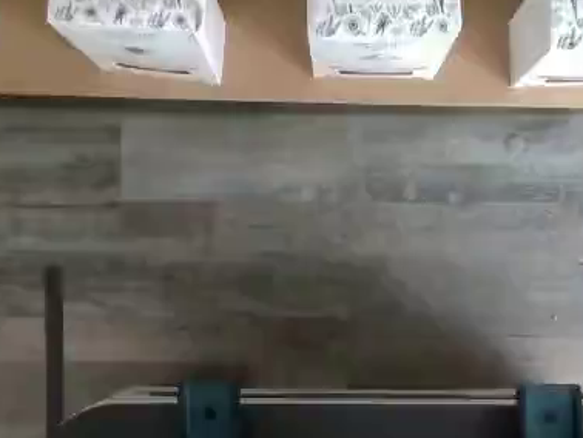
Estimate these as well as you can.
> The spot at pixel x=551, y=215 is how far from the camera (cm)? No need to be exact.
99 cm
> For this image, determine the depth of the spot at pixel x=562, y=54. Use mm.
783 mm
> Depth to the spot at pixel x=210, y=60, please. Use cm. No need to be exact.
87 cm
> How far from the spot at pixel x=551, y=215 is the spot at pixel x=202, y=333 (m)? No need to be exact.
0.40 m
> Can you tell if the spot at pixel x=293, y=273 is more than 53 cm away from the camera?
yes
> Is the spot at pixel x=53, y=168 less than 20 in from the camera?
no
